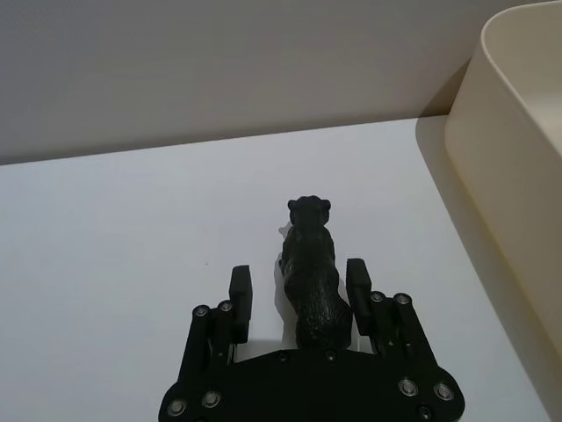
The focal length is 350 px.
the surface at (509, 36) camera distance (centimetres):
21
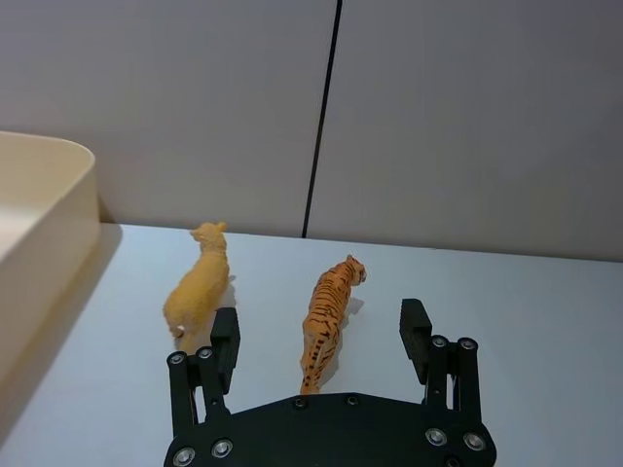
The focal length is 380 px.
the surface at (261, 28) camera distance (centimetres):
28
